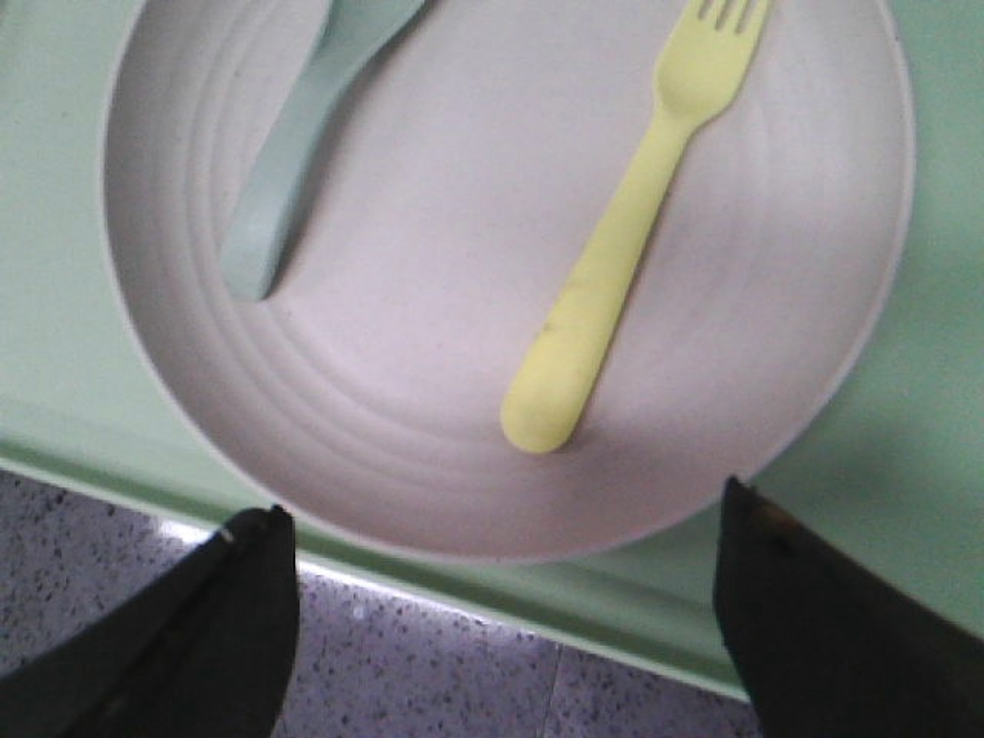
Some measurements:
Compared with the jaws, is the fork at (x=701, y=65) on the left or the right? right
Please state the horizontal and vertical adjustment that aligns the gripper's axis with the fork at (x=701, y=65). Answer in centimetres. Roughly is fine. 6 cm right, then 7 cm up
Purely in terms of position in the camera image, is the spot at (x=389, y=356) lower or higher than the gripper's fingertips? higher
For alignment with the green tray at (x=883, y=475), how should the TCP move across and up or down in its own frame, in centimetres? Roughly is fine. 11 cm right, then 4 cm down
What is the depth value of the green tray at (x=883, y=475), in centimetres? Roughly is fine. 22 cm
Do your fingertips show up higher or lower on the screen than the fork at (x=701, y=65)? lower
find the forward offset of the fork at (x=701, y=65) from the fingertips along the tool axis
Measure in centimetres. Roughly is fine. 15 cm
